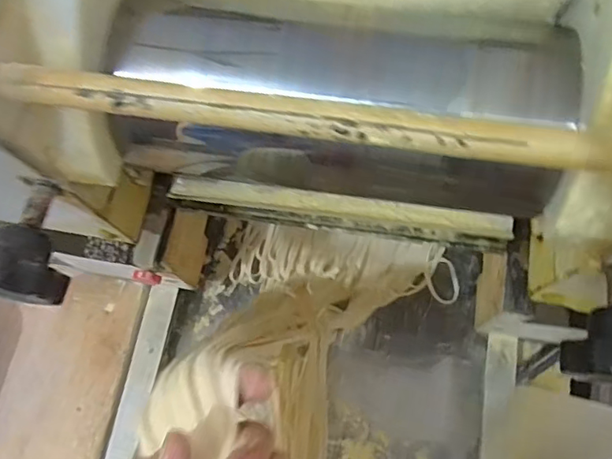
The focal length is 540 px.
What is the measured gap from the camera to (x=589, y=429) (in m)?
0.611

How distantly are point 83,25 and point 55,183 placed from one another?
0.106 m

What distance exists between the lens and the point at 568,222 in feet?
0.922

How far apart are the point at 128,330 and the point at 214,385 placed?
0.371 m

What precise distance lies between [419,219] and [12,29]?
0.934ft

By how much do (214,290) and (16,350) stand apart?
230mm

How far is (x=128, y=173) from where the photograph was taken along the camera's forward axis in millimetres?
420

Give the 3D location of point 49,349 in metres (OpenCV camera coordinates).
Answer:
(-0.293, 0.138, 0.632)

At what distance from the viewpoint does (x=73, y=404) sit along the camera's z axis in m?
0.606

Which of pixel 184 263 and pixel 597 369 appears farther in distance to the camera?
pixel 184 263

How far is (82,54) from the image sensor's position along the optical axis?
287 millimetres

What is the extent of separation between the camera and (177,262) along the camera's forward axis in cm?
56.6

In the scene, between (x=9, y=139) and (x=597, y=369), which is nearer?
(x=597, y=369)

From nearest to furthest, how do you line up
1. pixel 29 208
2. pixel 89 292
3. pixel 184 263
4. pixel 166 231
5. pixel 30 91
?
pixel 30 91, pixel 29 208, pixel 166 231, pixel 184 263, pixel 89 292

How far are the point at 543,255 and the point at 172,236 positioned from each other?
1.142ft

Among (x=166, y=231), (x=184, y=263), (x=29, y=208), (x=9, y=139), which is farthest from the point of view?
(x=184, y=263)

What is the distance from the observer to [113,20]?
0.312 metres

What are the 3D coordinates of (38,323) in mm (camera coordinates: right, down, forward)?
(-309, 109, 640)

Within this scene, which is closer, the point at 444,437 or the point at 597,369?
the point at 597,369

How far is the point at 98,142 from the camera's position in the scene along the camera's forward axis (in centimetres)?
31.9

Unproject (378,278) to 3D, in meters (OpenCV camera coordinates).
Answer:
(0.090, 0.060, 0.669)

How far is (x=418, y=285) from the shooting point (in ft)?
2.177

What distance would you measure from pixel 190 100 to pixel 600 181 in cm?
20.3
